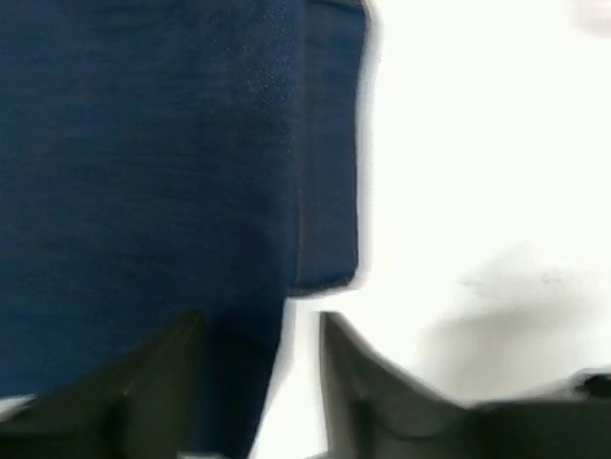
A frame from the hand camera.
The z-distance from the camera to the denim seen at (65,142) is 255 mm.
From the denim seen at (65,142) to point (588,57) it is 358 mm.
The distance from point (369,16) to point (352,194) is 107 mm.
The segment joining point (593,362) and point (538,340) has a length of 94 mm.
